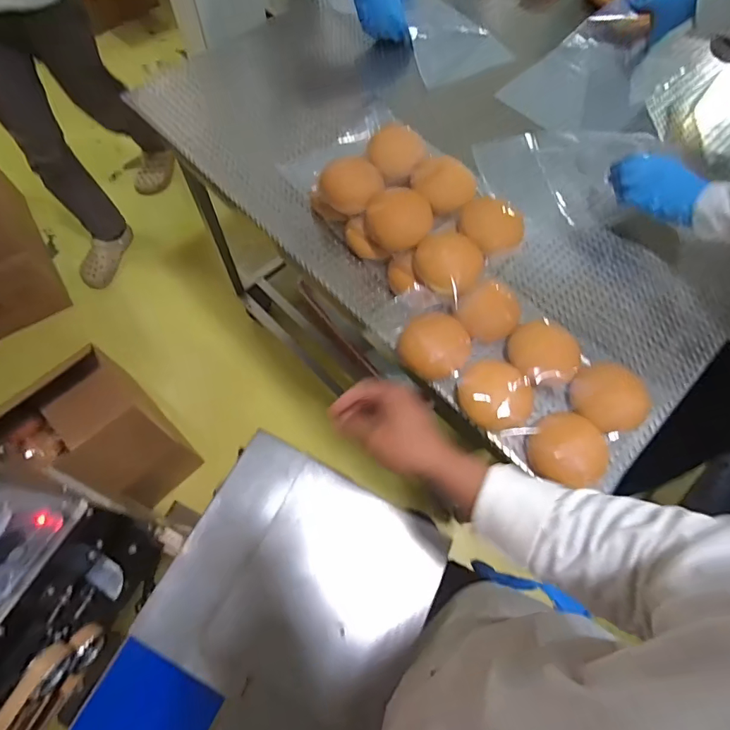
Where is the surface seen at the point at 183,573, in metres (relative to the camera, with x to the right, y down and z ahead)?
(-0.230, 0.263, 0.569)

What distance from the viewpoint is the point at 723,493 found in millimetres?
1299

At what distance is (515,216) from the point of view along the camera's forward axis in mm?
682

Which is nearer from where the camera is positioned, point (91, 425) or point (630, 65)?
point (630, 65)

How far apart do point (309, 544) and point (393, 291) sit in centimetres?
37.6

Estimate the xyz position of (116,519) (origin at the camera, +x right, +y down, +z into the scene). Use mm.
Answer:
(-315, 196, 571)

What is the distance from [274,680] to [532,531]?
1.234 ft

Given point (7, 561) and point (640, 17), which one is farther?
point (640, 17)

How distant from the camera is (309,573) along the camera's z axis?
57.3cm

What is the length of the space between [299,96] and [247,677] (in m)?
1.34

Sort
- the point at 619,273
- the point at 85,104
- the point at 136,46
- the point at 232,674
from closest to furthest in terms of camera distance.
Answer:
the point at 232,674
the point at 619,273
the point at 85,104
the point at 136,46

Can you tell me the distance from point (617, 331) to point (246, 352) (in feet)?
4.24

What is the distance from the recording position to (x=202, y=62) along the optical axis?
1.55 meters

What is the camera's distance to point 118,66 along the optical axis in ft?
6.60

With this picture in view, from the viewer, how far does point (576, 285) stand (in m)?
0.71

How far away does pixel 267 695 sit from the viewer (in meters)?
0.53

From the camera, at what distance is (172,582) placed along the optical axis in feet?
1.86

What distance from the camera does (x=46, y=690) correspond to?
465mm

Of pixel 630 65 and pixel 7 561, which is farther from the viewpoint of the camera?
pixel 630 65

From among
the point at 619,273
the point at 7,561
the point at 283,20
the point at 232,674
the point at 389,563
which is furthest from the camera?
the point at 283,20

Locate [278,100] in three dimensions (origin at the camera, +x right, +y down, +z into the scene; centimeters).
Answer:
(-24.9, -76.7, 129.1)

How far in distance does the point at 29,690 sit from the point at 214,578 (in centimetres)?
19.3

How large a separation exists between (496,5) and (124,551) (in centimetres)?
140.5
